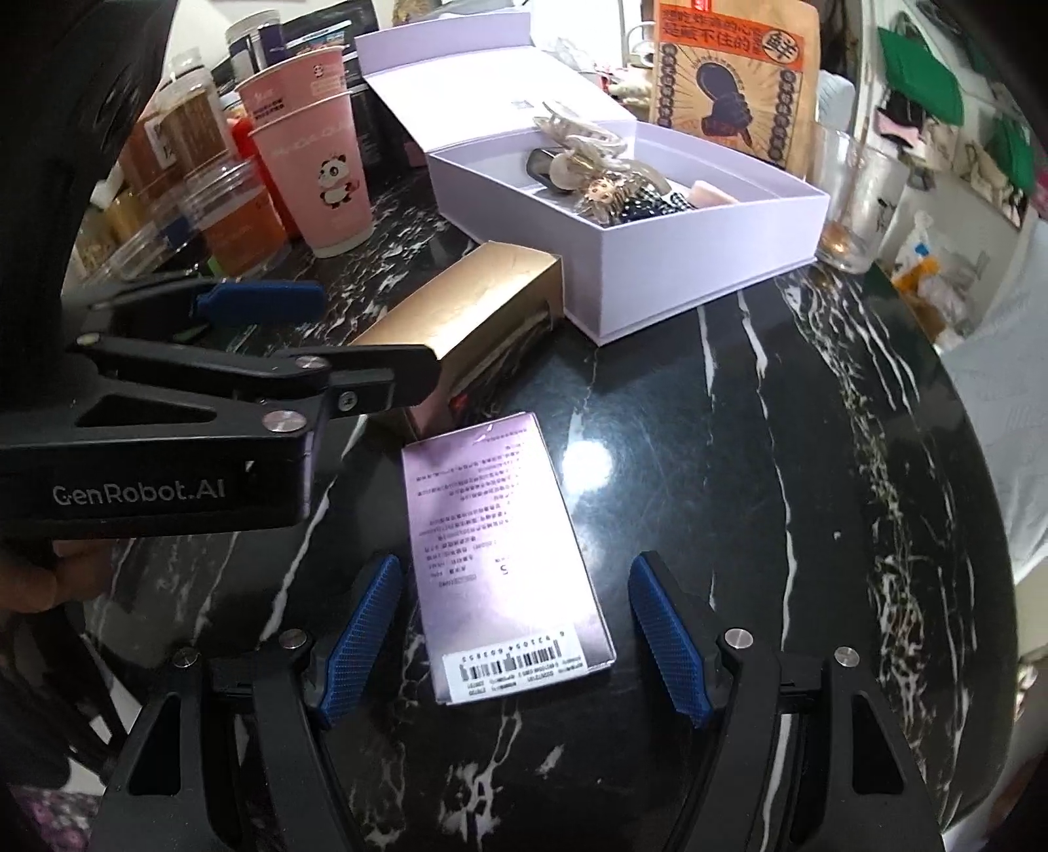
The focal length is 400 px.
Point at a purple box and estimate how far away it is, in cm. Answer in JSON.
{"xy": [511, 611], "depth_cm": 10.5}
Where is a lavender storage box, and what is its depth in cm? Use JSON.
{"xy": [464, 125], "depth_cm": 26.6}
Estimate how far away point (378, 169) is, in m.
0.395
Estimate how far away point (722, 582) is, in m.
0.116
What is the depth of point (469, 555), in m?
0.116
